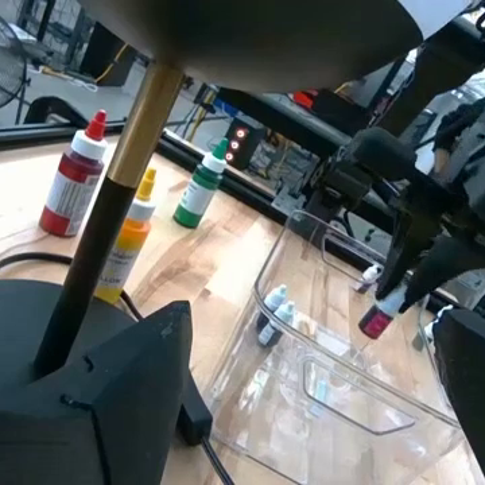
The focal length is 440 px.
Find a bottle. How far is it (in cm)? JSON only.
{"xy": [81, 167], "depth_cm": 39.1}
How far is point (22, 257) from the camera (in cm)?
35.9
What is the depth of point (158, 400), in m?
0.082
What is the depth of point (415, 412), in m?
0.279
